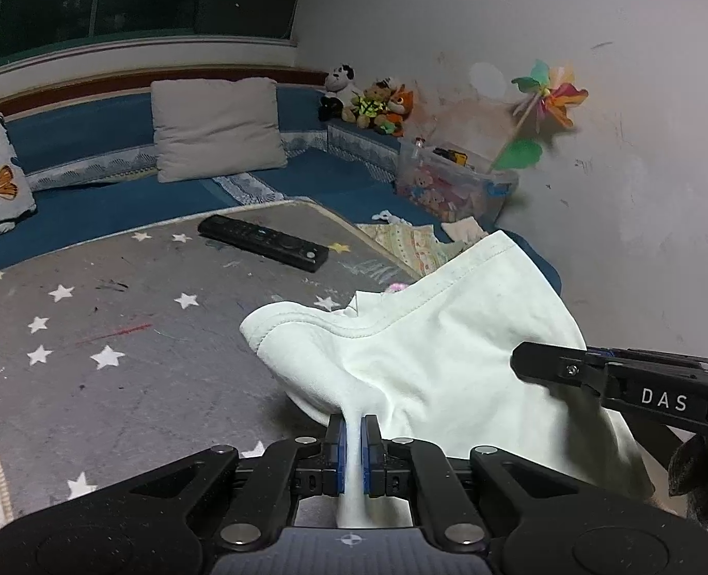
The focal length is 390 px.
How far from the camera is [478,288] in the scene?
21.9 centimetres

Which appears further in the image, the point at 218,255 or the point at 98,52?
the point at 98,52

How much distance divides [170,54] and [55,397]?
2.37 metres

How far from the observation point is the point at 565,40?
3.431 feet

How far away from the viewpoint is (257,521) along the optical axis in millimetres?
58

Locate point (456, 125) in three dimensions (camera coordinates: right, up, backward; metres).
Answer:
(0.451, 0.730, -1.566)

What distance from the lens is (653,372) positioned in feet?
0.38

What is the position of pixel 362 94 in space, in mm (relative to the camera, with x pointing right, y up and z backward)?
(44, 1048, -1891)

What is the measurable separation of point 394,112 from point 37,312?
1.79m

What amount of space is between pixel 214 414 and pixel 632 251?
4.508 feet

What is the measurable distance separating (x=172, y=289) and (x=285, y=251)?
13.4 centimetres

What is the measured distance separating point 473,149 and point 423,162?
0.972 feet

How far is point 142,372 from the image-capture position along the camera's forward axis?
26.8 cm

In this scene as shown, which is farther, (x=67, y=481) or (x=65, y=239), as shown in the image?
(x=65, y=239)

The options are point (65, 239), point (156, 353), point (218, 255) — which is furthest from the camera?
point (65, 239)

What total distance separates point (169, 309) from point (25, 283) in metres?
0.20

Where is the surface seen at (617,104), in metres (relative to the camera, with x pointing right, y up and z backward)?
(0.895, 0.663, -0.984)

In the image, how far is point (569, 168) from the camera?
121.3 centimetres

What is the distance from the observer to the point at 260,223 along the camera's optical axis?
1.657 feet

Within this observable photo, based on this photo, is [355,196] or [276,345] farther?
[355,196]

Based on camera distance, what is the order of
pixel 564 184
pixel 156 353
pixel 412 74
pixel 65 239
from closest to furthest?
pixel 156 353 < pixel 65 239 < pixel 564 184 < pixel 412 74

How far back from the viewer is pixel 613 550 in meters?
0.04

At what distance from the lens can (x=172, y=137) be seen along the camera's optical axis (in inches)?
56.05
